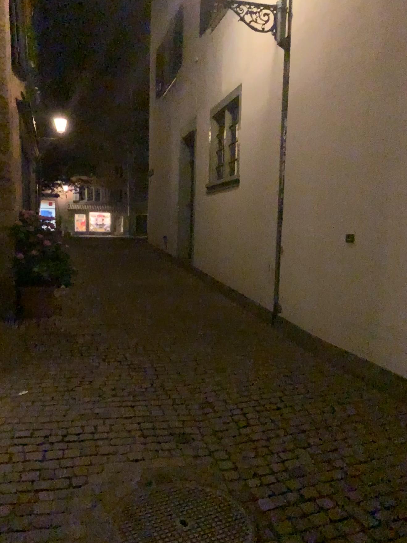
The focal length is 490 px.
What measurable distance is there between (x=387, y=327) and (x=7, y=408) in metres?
2.98

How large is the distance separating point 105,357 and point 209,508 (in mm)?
2460

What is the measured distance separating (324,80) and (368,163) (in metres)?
1.03

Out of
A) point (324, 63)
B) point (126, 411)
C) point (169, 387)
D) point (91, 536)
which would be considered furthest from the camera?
point (324, 63)

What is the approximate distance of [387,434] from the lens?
329cm

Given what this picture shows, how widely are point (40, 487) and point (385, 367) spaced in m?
2.77

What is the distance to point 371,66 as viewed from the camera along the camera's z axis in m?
4.19

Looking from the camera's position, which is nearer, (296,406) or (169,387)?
(296,406)

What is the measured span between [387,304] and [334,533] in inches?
82.2

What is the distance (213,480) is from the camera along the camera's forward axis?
112 inches

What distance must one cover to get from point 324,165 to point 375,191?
28.6 inches

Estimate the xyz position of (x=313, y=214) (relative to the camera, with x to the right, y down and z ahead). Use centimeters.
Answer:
(109, -57, 491)

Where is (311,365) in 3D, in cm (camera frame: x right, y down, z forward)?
(100, 87, 461)

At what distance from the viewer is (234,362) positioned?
4.77 m

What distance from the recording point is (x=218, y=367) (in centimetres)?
466

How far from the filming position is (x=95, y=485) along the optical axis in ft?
8.86

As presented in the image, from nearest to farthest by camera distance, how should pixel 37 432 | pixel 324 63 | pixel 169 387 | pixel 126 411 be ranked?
pixel 37 432, pixel 126 411, pixel 169 387, pixel 324 63

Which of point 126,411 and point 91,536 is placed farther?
point 126,411

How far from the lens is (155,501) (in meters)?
2.61

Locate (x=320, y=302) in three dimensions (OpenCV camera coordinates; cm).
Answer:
(115, 30, 487)

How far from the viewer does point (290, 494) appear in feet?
8.91

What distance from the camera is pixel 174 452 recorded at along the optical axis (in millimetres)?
3104

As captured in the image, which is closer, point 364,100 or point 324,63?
point 364,100
